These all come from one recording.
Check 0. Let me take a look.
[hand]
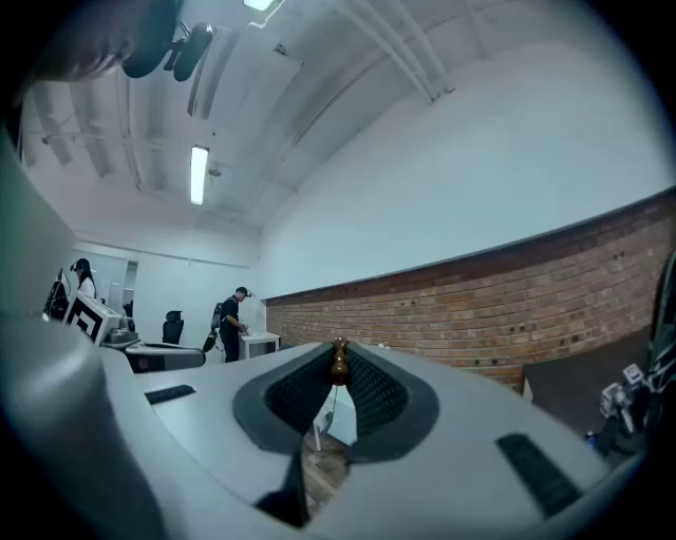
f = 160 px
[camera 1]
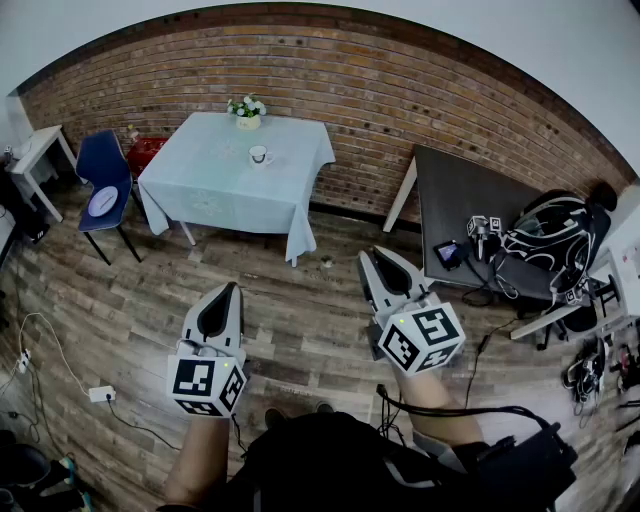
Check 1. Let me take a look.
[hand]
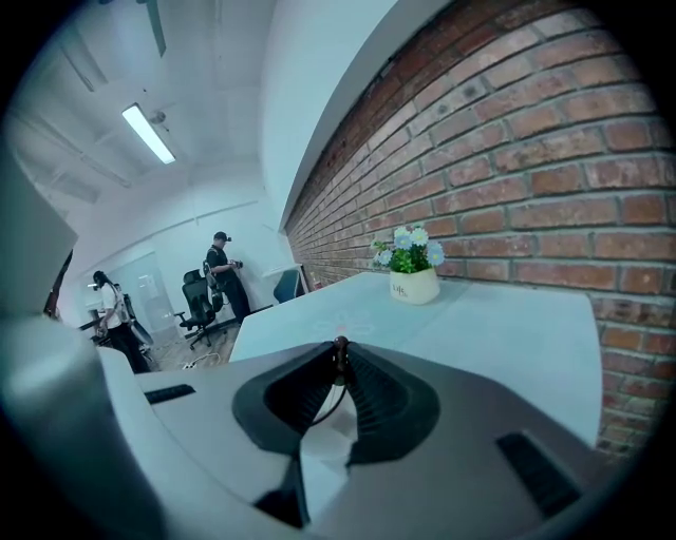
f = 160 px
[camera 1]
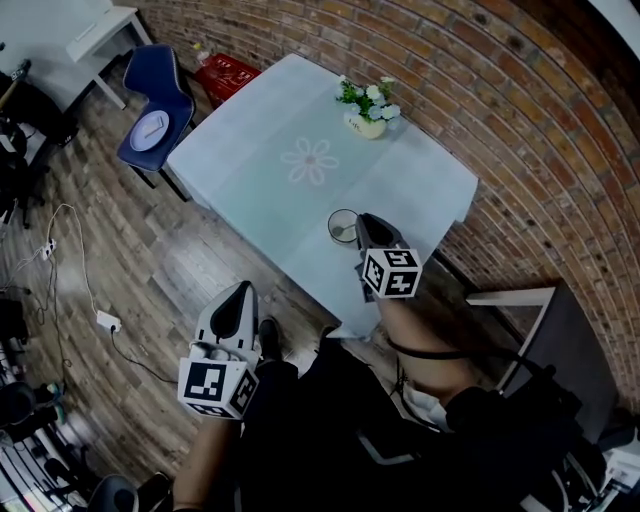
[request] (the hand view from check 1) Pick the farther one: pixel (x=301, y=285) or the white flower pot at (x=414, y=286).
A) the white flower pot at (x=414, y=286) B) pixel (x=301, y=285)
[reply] B) pixel (x=301, y=285)
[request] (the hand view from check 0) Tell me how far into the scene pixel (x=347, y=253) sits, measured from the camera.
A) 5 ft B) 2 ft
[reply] A) 5 ft
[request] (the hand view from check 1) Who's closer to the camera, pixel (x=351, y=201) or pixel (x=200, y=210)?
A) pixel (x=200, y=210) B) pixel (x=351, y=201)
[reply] B) pixel (x=351, y=201)
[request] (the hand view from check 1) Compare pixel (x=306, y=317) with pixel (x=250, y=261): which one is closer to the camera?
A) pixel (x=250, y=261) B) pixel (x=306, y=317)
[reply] B) pixel (x=306, y=317)
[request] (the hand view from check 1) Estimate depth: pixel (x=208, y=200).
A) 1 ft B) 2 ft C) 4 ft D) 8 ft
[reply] D) 8 ft
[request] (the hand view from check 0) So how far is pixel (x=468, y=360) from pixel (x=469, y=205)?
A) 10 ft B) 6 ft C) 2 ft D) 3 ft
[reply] D) 3 ft
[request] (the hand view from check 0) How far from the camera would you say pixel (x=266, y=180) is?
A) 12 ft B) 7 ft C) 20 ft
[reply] B) 7 ft
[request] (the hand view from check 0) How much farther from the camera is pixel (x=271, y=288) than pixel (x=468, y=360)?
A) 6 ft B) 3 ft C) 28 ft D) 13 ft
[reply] A) 6 ft
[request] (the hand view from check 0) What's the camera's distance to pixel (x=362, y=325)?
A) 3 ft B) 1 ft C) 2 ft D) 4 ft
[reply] D) 4 ft
